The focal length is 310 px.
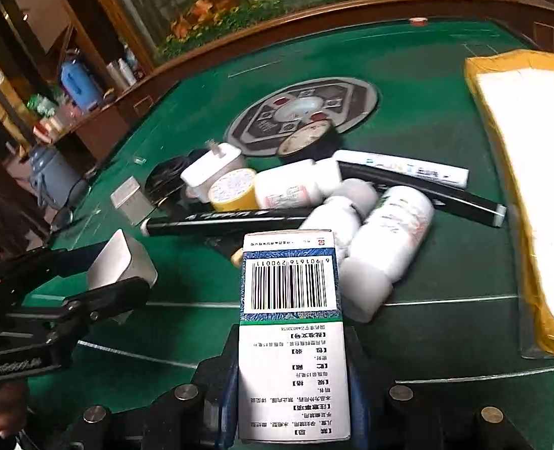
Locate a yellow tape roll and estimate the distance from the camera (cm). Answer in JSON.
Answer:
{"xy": [232, 189], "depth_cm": 23.9}

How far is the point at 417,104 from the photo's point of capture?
0.973 ft

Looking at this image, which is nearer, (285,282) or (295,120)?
(285,282)

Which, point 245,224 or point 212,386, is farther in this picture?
point 245,224

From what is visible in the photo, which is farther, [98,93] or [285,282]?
[98,93]

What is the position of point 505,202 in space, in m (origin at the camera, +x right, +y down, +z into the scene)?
(0.158, -0.021, 0.175)

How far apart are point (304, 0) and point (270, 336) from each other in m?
1.47

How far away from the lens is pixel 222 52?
1.26 meters

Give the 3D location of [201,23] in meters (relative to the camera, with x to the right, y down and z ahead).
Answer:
(-0.369, -0.987, 1.249)

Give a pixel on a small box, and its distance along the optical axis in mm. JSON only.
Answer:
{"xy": [128, 198], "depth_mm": 315}

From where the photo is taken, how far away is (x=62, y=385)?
20.9 centimetres

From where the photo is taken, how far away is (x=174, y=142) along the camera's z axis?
455mm

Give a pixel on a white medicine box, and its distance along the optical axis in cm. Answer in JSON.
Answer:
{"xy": [289, 304], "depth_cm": 10.0}

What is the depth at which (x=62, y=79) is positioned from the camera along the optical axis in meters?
1.36

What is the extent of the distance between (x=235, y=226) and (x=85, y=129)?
1.83m

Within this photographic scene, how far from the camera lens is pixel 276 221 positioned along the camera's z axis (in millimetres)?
214

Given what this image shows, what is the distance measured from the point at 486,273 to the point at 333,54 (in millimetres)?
487

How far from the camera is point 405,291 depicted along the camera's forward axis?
0.542 feet

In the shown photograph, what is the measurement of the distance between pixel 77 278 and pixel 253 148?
0.836 feet

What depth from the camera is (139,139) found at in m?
0.55
